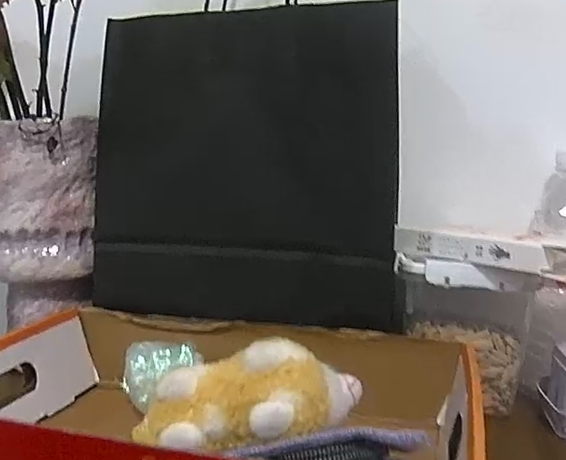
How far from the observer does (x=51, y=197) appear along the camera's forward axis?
524 millimetres

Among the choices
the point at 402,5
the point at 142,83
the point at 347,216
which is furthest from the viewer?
the point at 402,5

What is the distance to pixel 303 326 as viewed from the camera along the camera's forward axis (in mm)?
488

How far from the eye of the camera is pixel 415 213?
58.4 cm

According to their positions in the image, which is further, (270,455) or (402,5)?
(402,5)

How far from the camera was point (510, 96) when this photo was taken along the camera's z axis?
0.56m

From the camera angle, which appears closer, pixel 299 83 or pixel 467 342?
pixel 467 342

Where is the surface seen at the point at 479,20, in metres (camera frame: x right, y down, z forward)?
(0.183, -0.207, 0.553)

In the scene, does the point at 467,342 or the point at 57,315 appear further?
the point at 57,315

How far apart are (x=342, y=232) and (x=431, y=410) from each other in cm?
15.1

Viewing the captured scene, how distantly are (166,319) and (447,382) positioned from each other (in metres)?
0.23

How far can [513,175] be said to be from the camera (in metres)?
0.56

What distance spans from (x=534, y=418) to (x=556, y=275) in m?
0.14

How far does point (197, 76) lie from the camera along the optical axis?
50.3cm

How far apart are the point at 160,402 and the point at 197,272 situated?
0.19 metres

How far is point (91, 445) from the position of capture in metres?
0.26

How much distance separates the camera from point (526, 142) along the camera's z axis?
55.6cm

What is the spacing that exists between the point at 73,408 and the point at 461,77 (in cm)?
45.1

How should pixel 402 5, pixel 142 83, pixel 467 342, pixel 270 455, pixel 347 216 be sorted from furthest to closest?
1. pixel 402 5
2. pixel 142 83
3. pixel 347 216
4. pixel 467 342
5. pixel 270 455

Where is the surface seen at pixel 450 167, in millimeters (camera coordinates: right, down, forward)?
(155, -63, 573)

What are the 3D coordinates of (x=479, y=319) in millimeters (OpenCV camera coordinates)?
(157, 66, 478)

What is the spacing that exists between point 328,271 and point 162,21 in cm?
25.3

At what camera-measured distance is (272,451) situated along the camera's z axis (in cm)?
29.4
